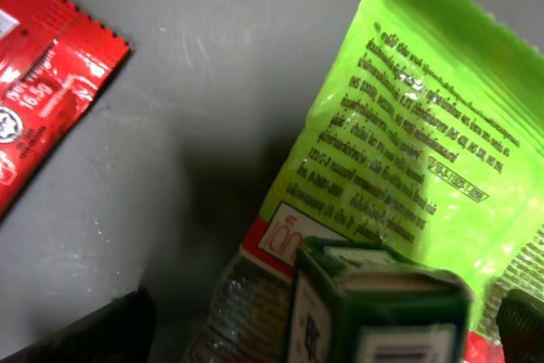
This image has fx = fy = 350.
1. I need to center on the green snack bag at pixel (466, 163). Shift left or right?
I'd say right.
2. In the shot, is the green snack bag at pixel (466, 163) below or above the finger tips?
In the shot, the green snack bag at pixel (466, 163) is above the finger tips.
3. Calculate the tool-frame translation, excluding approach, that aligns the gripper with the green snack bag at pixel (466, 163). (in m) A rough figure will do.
Move 0.04 m to the right and 0.03 m up.
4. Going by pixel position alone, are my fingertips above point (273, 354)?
Yes.
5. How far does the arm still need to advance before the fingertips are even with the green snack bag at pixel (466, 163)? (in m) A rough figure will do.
0.02 m or so.
